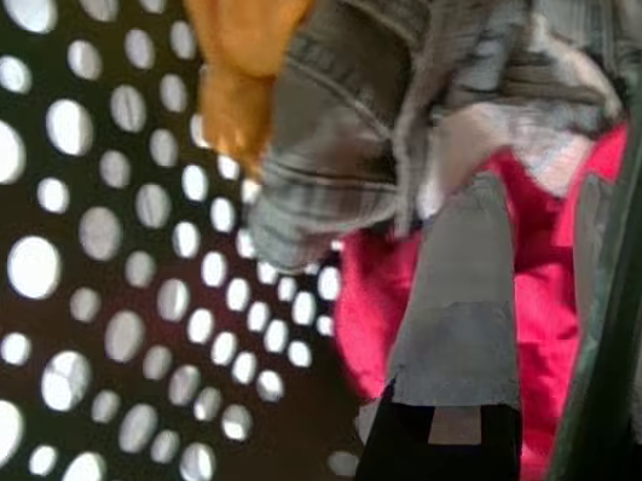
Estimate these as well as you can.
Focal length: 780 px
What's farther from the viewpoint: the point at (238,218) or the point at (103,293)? the point at (238,218)
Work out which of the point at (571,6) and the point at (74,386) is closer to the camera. the point at (74,386)
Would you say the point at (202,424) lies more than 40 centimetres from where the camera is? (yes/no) no
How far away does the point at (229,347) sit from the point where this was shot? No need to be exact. approximately 28 centimetres
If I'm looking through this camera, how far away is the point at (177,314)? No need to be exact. approximately 27 centimetres
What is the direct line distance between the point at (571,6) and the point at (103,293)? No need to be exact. approximately 19 centimetres
